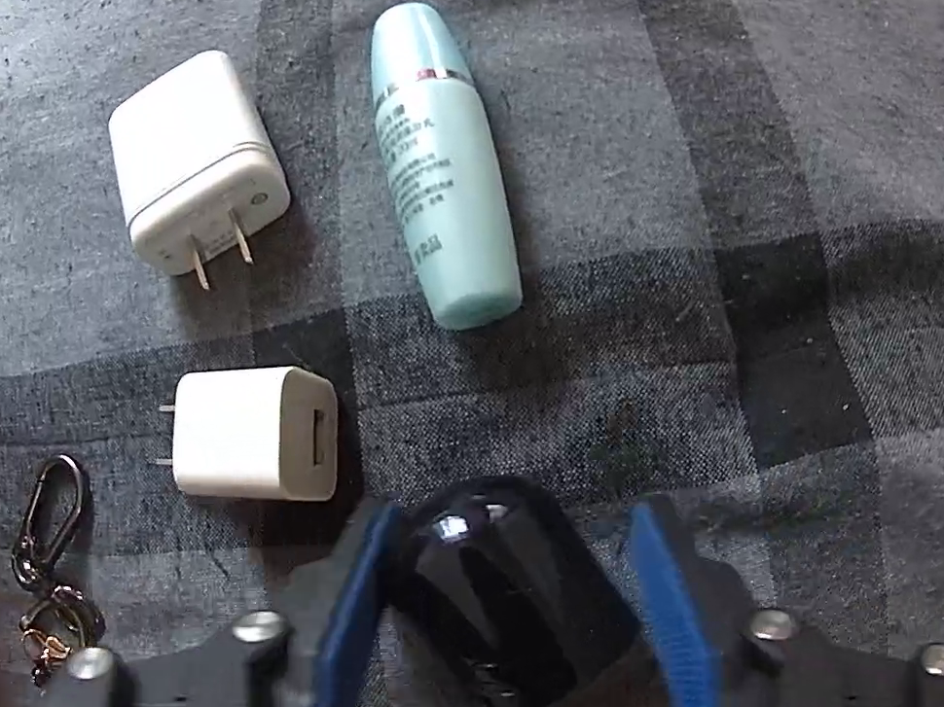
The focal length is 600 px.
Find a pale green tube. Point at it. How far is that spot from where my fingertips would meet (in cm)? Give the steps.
Where the fingertips would meet: pixel (522, 521), depth ~ 12.9 cm
Pale green tube: pixel (433, 131), depth ~ 12.2 cm
Ahead = object depth - fingertip depth = 12.2 - 12.9 = -0.7 cm
Right of the fingertips ~ -1.9 cm
Down from the fingertips ~ -8.5 cm
Straight-line distance = sqrt(ahead**2 + right**2 + down**2) = sqrt((-0.7)**2 + (-1.9)**2 + (-8.5)**2) = 8.7 cm
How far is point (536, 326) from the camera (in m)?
0.130
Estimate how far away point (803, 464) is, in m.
0.118
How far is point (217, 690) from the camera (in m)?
0.061
